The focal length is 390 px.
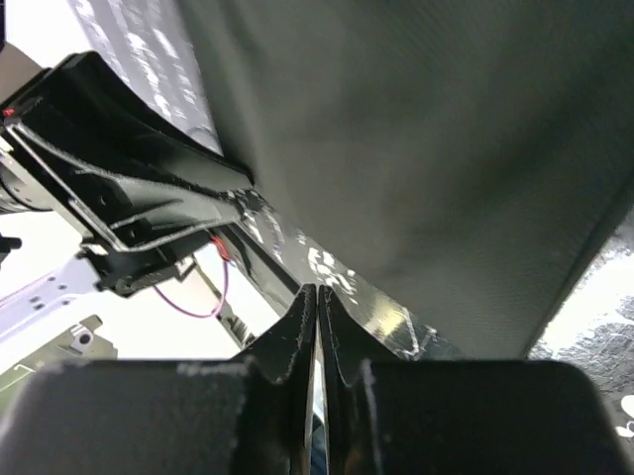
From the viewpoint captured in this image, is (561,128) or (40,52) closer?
(561,128)

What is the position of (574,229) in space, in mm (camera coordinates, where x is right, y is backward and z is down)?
(71, -107, -4)

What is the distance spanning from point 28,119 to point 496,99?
21.2 centimetres

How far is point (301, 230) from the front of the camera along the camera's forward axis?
0.278 metres

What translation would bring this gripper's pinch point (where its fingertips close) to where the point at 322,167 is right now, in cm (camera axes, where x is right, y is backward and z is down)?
(0.3, -5.3, -5.8)

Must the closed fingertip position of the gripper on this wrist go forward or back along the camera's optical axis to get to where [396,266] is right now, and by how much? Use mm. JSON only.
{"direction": "forward", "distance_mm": 51}

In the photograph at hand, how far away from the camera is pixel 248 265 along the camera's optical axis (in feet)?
1.627

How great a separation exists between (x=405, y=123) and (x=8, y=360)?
50.6 centimetres

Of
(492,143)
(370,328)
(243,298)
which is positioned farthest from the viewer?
(243,298)

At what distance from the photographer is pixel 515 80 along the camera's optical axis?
9.7 centimetres

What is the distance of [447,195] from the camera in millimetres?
140

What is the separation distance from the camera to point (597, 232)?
102 mm

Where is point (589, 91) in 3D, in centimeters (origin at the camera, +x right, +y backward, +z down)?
(6.0, -8.5, -3.3)

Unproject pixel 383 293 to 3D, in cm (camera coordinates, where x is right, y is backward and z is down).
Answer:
(3.8, -23.2, 3.1)

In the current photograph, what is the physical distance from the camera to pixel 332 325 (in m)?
0.100

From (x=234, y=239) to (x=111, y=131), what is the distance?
0.799 ft

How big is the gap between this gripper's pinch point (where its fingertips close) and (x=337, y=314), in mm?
41

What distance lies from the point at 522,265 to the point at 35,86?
0.250m

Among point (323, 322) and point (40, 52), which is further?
point (40, 52)

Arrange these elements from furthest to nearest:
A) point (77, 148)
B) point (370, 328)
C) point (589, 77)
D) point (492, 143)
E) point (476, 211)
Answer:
point (370, 328)
point (77, 148)
point (476, 211)
point (492, 143)
point (589, 77)

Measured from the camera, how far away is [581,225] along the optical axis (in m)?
0.105

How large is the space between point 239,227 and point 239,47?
0.258m

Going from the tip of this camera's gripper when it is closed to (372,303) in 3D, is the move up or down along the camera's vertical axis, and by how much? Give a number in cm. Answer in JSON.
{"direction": "down", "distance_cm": 2.1}

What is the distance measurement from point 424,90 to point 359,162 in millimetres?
55

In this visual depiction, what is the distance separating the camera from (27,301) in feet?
1.381

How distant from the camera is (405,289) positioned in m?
0.206

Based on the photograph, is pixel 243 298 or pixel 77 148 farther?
pixel 243 298
